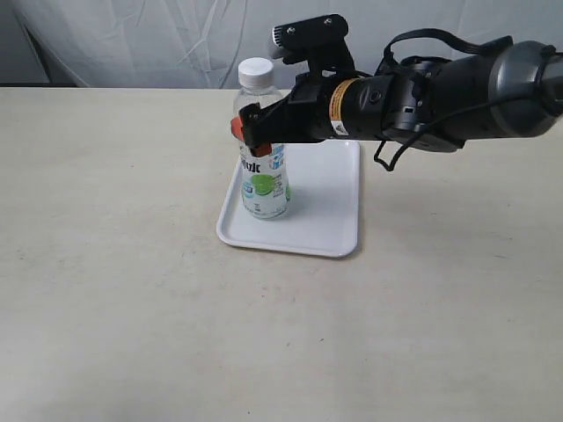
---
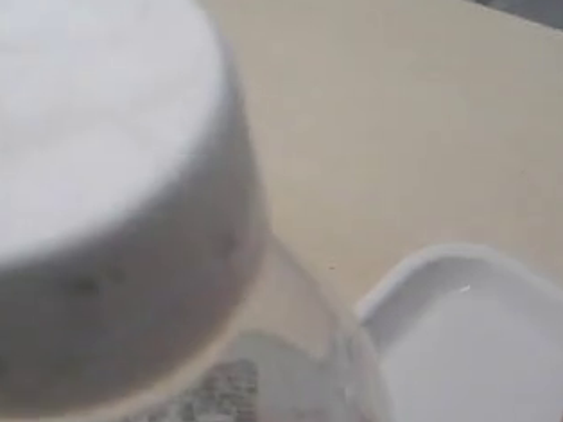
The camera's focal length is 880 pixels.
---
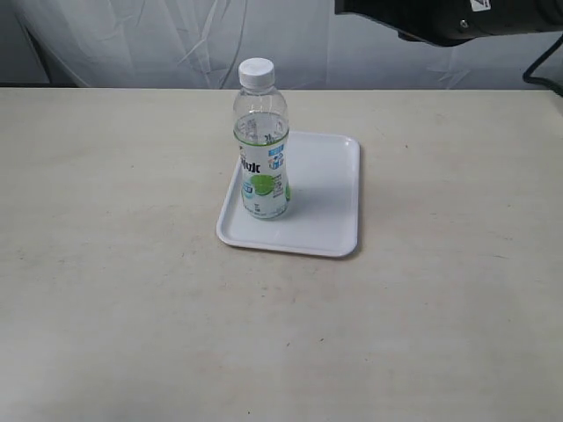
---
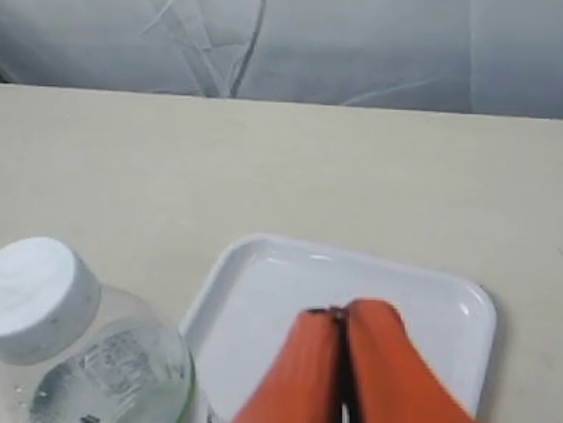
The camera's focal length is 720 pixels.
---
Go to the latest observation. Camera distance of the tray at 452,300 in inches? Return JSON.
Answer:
{"value_in": 18.4}
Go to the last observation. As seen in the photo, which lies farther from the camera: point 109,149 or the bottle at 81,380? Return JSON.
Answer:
{"value": "point 109,149"}
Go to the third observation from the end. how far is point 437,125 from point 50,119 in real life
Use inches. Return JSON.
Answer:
{"value_in": 13.4}
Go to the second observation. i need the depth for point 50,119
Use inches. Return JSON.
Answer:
{"value_in": 3.0}
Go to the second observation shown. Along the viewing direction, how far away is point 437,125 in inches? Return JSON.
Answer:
{"value_in": 15.8}
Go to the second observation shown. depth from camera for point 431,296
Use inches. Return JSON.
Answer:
{"value_in": 13.3}
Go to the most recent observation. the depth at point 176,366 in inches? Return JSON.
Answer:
{"value_in": 11.6}
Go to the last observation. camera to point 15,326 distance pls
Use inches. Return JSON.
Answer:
{"value_in": 9.7}
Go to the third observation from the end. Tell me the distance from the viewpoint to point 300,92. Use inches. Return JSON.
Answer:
{"value_in": 16.6}
